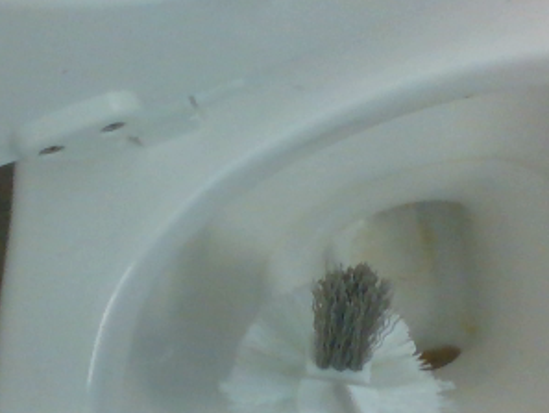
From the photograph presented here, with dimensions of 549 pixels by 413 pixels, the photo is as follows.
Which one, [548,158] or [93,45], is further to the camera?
[548,158]

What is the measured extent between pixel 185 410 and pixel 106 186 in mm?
122

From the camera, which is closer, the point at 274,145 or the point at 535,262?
the point at 274,145

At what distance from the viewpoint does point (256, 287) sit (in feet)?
1.666

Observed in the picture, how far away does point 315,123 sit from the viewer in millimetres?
386

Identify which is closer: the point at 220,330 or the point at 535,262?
the point at 220,330

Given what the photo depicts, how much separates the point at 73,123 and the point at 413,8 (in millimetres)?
107

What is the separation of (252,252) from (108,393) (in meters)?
0.138

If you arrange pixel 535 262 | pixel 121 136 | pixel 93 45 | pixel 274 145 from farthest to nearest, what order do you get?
pixel 535 262
pixel 274 145
pixel 121 136
pixel 93 45

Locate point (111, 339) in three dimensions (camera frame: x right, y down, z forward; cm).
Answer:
(-5.5, 4.5, 37.3)

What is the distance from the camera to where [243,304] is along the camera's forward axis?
19.63 inches

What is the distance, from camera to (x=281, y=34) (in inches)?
12.85

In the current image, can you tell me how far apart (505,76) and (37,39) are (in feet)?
0.589

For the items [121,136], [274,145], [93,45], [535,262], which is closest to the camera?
[93,45]

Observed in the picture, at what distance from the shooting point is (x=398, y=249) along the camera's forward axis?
2.071 feet

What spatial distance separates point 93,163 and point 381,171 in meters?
0.182

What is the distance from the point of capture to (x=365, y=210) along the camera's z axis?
1.858 ft

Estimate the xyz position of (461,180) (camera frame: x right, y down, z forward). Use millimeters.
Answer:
(90, -12, 551)

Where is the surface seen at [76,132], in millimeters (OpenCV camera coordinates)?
(-58, -22, 324)

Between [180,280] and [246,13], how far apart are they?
152 mm

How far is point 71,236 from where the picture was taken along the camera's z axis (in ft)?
1.214

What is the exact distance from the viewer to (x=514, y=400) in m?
0.557

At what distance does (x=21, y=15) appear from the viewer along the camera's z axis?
0.883 feet
